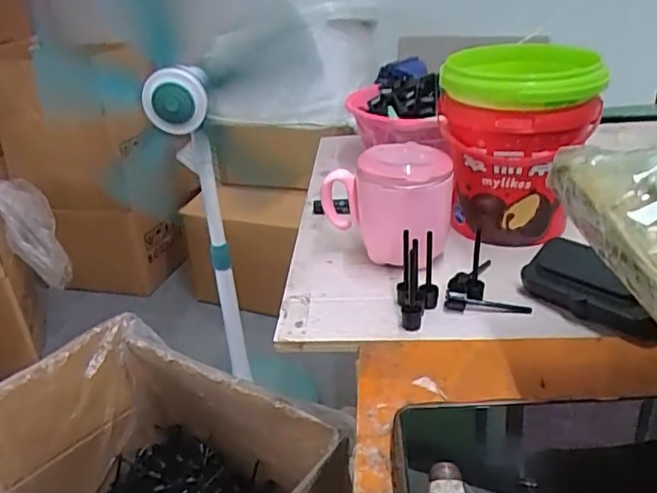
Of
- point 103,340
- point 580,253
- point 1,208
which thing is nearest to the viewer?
point 580,253

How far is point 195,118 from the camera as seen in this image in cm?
99.2

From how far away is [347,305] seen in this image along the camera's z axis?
477 mm

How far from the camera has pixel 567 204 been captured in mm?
310

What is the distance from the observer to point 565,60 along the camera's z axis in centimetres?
54.2

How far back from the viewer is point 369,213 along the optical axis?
0.532 meters

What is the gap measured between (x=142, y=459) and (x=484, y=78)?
2.804 ft

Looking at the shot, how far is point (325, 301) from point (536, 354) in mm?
166

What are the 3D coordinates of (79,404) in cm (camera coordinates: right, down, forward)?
(-38.6, 24.5, 91.9)

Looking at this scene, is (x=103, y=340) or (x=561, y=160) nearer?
(x=561, y=160)

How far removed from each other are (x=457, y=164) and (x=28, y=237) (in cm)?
136.5

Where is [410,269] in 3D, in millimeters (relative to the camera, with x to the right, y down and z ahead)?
(62, 17, 454)

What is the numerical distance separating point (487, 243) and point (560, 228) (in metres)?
0.065

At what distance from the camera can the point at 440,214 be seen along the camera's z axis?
1.720 feet

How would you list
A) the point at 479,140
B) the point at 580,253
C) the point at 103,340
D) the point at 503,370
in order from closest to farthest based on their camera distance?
the point at 503,370 < the point at 580,253 < the point at 479,140 < the point at 103,340

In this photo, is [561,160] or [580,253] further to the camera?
[580,253]

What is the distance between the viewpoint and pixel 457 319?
45.4 cm

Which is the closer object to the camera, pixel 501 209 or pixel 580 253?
pixel 580 253

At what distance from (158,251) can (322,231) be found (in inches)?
56.01

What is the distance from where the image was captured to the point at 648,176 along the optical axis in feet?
0.894

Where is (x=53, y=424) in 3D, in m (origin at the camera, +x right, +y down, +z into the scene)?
(-0.407, 0.264, 0.877)

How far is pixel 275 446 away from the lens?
33.32 inches

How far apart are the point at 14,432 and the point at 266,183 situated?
1.022m
